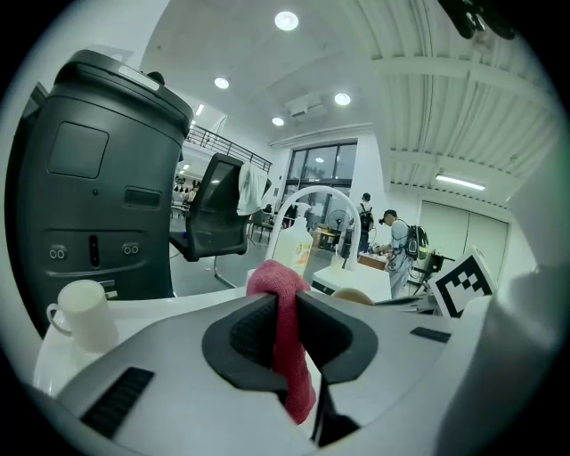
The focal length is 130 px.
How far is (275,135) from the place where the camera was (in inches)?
243.41

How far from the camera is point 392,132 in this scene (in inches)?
67.65

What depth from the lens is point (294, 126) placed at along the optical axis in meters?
5.448

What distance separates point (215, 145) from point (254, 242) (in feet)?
14.366

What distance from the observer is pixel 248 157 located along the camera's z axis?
5.647 m

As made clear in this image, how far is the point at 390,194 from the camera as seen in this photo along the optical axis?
140.46 inches

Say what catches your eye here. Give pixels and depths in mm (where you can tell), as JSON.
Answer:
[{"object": "red cloth", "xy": [283, 331], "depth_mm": 93}, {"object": "white cup", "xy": [82, 314]}]

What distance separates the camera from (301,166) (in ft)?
19.910

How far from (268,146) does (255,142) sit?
33.90 inches

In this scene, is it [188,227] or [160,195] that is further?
[188,227]

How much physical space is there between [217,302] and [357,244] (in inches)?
14.99

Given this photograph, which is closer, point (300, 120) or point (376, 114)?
point (376, 114)

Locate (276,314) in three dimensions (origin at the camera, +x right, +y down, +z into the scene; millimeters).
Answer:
(-7, 71, 96)

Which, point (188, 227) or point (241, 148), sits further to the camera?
point (241, 148)

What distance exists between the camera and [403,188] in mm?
3315

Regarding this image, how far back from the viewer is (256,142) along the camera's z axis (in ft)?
19.035

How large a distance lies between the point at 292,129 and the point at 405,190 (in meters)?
5.403

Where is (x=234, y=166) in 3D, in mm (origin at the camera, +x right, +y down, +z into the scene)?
(-271, -320, 671)
